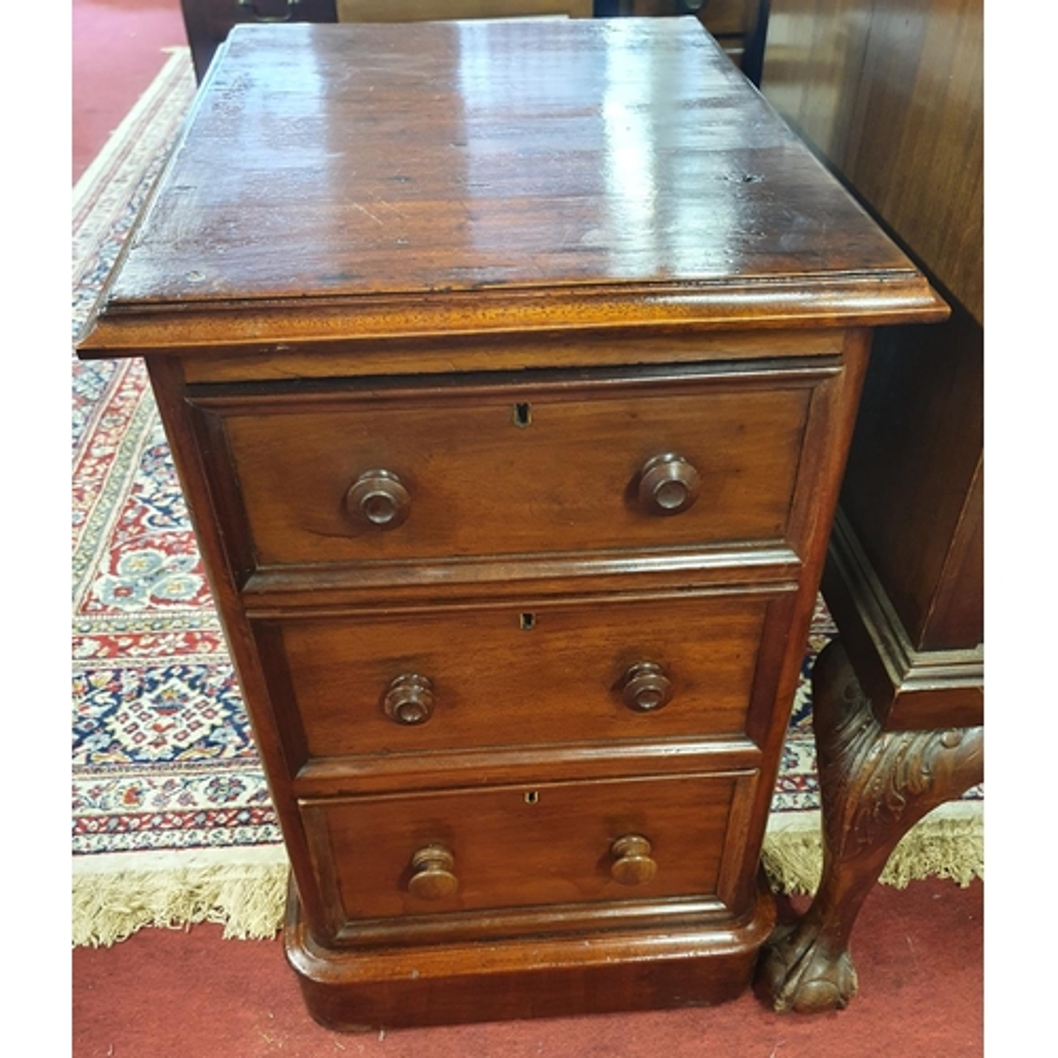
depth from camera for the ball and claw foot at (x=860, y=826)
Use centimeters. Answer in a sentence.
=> The ball and claw foot at (x=860, y=826) sits 128 centimeters from the camera.
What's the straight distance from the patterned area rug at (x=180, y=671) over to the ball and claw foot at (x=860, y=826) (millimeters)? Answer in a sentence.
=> The segment joining the patterned area rug at (x=180, y=671) and the ball and claw foot at (x=860, y=826) has a length of 833 millimeters.
